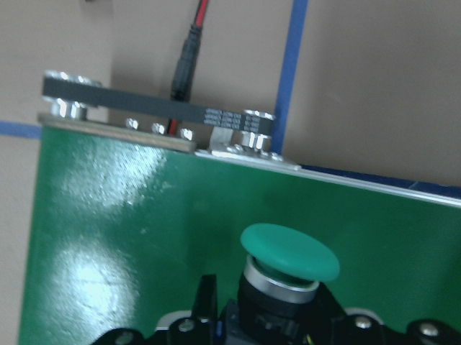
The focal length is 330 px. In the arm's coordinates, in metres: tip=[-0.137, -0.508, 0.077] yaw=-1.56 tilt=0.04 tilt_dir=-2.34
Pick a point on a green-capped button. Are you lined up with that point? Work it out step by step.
Green-capped button: at (281, 247)
Where the gripper would land: (258, 293)
Offset right in the image: about 0.007 m
Offset up in the image: about 0.032 m
Image right, in the arm's axes = (cos(yaw), sin(yaw)) = (cos(-1.56), sin(-1.56)) = (0.011, -1.000)
Image up, in the arm's axes = (-sin(yaw), cos(yaw)) = (1.000, 0.011)
Move = offset right * image right + offset up * image up = 0.007 * (0.011, -1.000) + 0.032 * (1.000, 0.011) = (0.032, -0.007) m
Goal = tip + move = (-0.137, -0.508) + (0.032, -0.007) = (-0.105, -0.515) m
Distance to move = sqrt(0.032^2 + (-0.007)^2) = 0.033 m
Lined up (within 0.02 m)? 0.033 >= 0.02, so no
